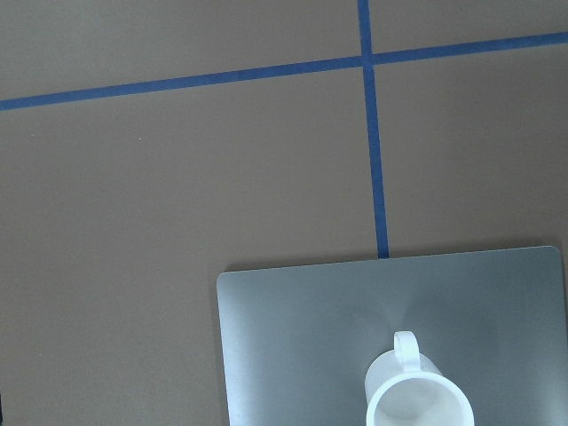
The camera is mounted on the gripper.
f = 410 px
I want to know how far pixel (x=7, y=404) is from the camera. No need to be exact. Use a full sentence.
Pixel (x=7, y=404) is at a depth of 42 cm.

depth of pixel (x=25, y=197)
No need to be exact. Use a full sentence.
By my estimate, pixel (x=25, y=197) is 41 cm from the camera.

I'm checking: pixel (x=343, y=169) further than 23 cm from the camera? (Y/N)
Y

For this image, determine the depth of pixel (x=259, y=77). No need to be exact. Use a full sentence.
The distance between the camera and pixel (x=259, y=77) comes out to 39 cm.

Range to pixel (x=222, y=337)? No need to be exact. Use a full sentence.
The estimated depth of pixel (x=222, y=337) from the camera is 39 cm.

